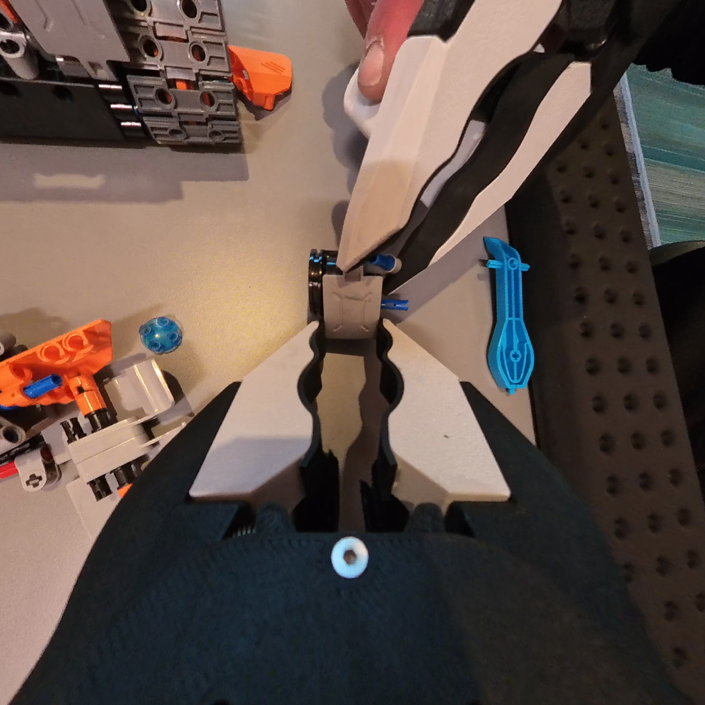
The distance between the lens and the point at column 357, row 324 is 13.2 cm.
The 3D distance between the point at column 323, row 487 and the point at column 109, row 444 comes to 9.0 cm.
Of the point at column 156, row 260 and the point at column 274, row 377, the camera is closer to the point at column 274, row 377.
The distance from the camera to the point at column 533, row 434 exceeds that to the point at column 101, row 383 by 5.1 cm.
